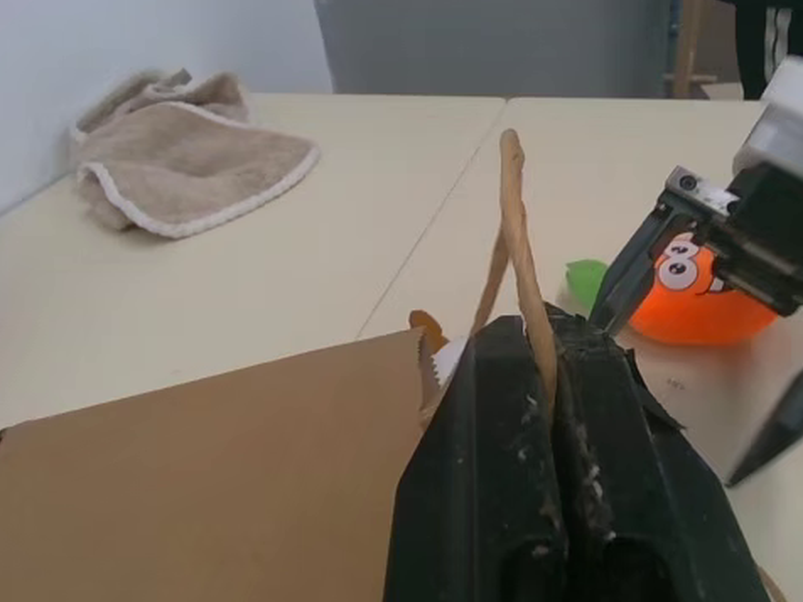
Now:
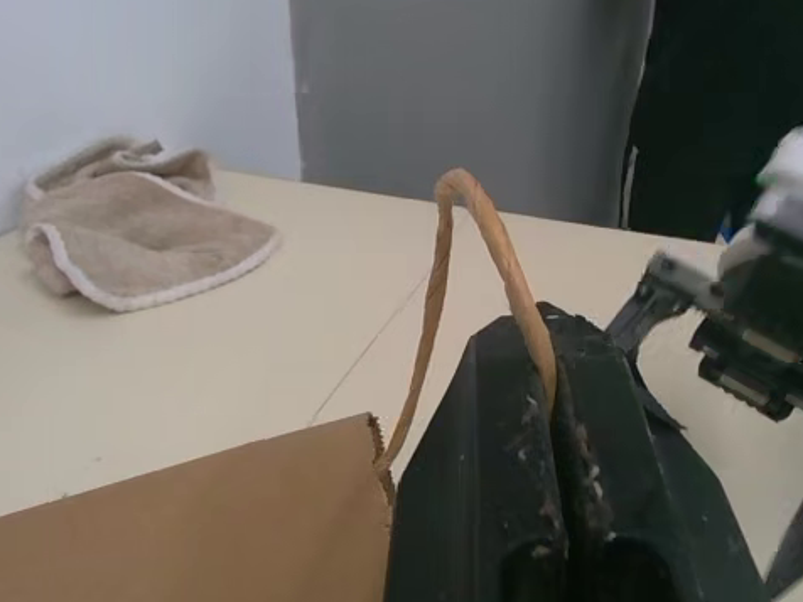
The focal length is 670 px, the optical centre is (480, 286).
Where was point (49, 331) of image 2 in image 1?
[114, 264]
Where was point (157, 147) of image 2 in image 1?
[186, 76]
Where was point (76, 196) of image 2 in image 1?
[117, 133]
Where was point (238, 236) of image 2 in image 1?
[277, 154]
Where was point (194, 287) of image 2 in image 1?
[242, 207]
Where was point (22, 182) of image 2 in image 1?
[66, 127]
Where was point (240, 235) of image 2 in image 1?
[278, 152]
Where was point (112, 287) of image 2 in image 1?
[164, 216]
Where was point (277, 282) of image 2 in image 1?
[320, 193]
